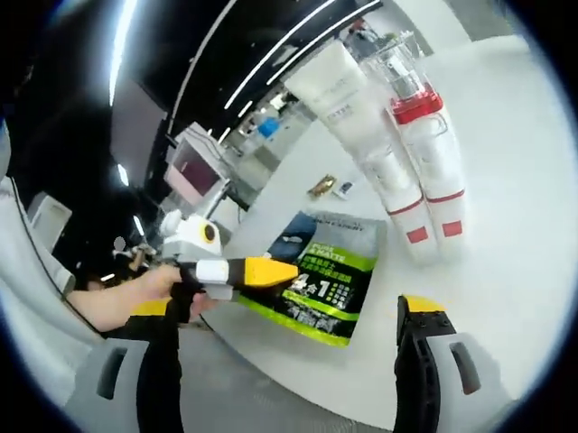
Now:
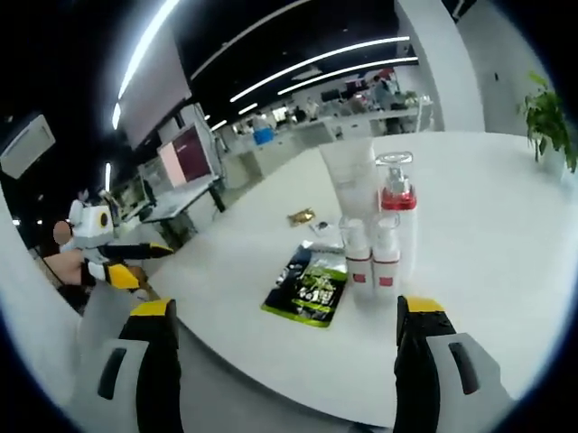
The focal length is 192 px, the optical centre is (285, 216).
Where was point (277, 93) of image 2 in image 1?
[266, 83]
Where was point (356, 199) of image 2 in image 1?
[361, 128]
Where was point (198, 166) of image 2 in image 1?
[206, 177]
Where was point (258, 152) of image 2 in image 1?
[270, 144]
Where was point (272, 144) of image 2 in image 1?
[280, 132]
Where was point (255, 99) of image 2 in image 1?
[248, 98]
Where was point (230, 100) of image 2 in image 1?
[225, 108]
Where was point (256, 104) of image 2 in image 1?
[251, 101]
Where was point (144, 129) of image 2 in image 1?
[143, 166]
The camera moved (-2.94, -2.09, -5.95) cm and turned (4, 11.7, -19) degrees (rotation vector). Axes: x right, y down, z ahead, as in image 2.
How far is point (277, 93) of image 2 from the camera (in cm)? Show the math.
In image 1: (266, 83)
Lens distortion: too large to triangulate
Estimated depth ≈ 389.1 cm
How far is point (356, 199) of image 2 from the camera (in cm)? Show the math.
In image 1: (361, 128)
Lens distortion: too large to triangulate
Estimated depth ≈ 19.8 cm
